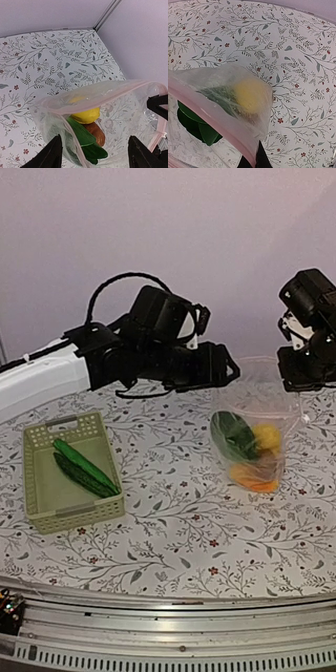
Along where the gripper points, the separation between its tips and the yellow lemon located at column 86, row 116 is fourteen centimetres.
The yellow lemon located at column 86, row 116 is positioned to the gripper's left.
